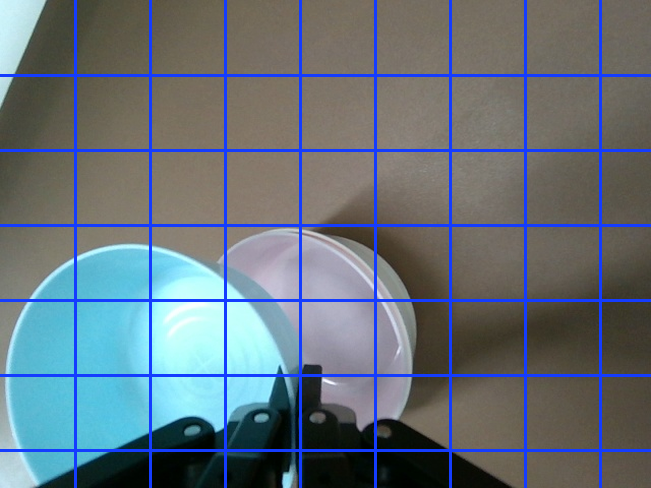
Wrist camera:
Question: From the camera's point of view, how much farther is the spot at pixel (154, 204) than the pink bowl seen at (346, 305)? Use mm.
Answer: 81 mm.

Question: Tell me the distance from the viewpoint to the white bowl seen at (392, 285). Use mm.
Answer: 200 mm.

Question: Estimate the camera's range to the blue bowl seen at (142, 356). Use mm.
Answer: 181 mm.

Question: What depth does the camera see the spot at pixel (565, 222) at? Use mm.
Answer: 177 mm.

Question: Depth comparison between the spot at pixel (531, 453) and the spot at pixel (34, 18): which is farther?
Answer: The spot at pixel (34, 18).

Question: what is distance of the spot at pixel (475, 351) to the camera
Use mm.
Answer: 207 mm.

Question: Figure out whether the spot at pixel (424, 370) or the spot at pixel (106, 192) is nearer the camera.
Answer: The spot at pixel (424, 370).

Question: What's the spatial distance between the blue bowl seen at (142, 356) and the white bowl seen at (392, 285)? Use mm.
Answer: 124 mm.

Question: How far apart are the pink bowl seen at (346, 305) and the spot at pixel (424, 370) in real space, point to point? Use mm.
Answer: 58 mm.

